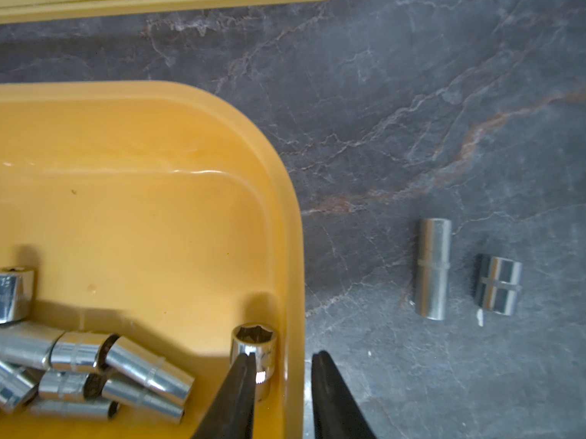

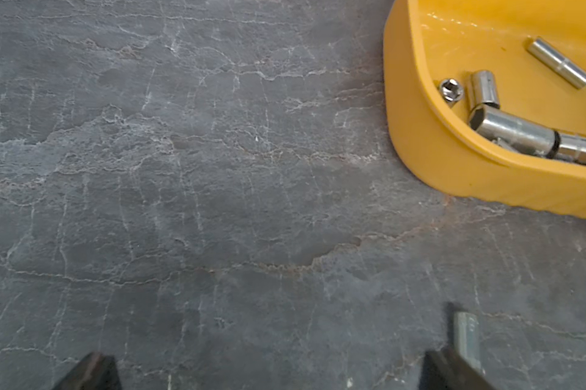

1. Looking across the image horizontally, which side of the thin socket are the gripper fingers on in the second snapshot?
left
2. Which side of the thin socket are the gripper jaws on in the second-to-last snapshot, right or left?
left
